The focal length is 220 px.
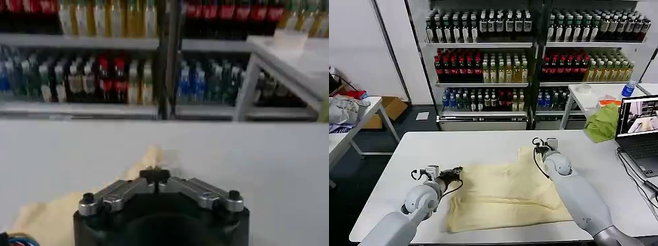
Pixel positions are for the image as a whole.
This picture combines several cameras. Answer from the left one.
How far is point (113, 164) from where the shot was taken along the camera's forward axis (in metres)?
0.255

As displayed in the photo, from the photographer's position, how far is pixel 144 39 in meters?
0.981

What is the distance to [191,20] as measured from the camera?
3.224ft

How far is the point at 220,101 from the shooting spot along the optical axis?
3.872 feet

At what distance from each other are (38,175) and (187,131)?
19.6 centimetres

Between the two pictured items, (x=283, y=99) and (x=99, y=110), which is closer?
(x=99, y=110)

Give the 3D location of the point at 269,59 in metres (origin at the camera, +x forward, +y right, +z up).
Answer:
(0.716, 0.324, 0.197)

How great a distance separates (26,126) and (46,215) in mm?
158

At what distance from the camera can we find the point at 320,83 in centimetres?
52.0

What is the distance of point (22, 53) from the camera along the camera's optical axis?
1.121 meters

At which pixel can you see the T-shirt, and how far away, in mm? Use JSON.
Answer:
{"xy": [41, 215], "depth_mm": 192}

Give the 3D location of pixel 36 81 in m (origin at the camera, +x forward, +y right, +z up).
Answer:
(1.052, -0.633, 0.207)

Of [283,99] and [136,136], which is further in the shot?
[283,99]

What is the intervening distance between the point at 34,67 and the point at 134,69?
19.14 inches

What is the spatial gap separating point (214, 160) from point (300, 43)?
0.685m

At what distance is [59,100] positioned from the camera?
1093 mm

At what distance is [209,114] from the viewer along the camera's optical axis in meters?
1.148

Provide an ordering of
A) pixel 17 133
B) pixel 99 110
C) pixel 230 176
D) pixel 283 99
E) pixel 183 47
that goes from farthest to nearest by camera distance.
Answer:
1. pixel 283 99
2. pixel 99 110
3. pixel 183 47
4. pixel 17 133
5. pixel 230 176
